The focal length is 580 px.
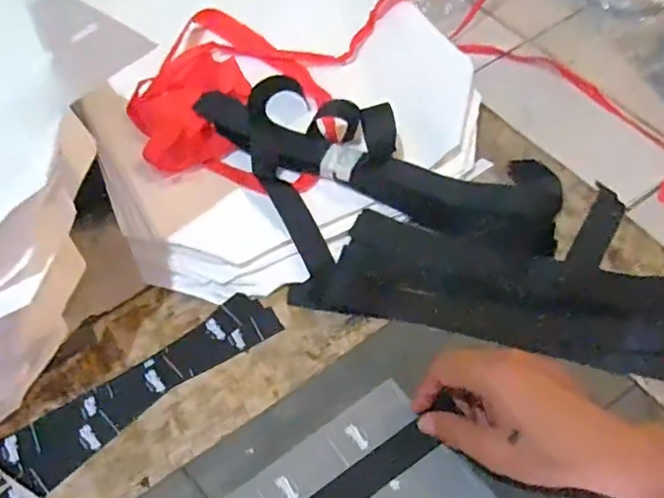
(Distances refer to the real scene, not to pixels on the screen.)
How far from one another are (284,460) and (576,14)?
1.083 m

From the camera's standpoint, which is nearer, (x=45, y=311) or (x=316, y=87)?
(x=45, y=311)

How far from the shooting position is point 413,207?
1.682ft

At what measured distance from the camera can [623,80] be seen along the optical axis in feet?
3.731

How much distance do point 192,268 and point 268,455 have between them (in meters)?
0.168

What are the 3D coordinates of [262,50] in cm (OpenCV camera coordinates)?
(-7.1, -19.9, 60.7)

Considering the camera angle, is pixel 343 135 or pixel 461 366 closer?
pixel 461 366

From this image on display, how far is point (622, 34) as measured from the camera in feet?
3.972

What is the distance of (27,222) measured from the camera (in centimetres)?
35.7

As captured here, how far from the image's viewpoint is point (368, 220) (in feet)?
1.679

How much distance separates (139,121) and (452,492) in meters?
0.420

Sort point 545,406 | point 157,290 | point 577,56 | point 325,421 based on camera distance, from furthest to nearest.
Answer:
1. point 577,56
2. point 157,290
3. point 325,421
4. point 545,406

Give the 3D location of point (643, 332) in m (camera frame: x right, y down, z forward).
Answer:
(0.242, 0.066, 0.452)

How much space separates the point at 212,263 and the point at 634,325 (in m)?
0.342

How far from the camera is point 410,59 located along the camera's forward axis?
0.563 metres

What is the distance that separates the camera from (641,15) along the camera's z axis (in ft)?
3.875

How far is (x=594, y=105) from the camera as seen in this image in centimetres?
106.2

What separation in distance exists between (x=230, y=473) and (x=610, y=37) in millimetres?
1116

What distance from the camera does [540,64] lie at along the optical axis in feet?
3.674

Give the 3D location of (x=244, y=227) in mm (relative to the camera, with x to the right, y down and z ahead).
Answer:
(-75, -17, 496)

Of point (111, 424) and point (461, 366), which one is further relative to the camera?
point (111, 424)

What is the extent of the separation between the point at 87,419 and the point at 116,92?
31.2 centimetres

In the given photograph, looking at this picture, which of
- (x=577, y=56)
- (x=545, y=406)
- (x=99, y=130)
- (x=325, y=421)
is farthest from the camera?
(x=577, y=56)
